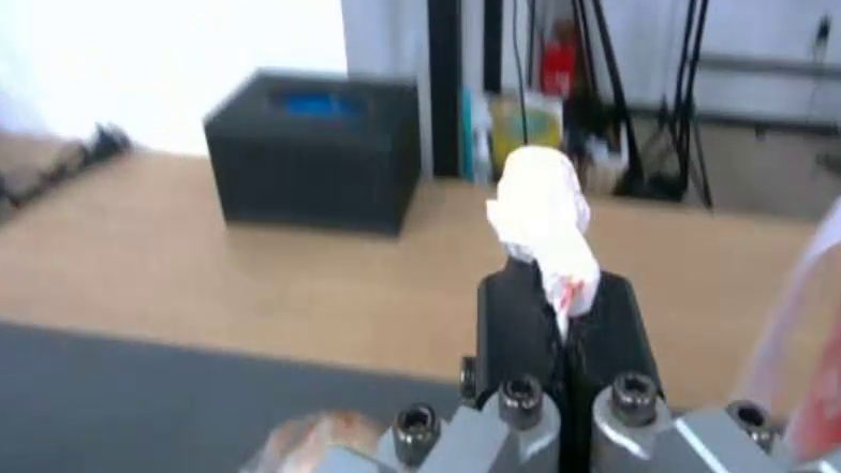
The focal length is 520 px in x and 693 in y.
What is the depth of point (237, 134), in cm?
54.2
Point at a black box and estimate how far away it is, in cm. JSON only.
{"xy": [309, 148], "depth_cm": 54.1}
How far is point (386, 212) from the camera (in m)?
0.565
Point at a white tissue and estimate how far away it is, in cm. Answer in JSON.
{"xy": [537, 212], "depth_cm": 12.3}
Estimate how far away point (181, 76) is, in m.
0.671
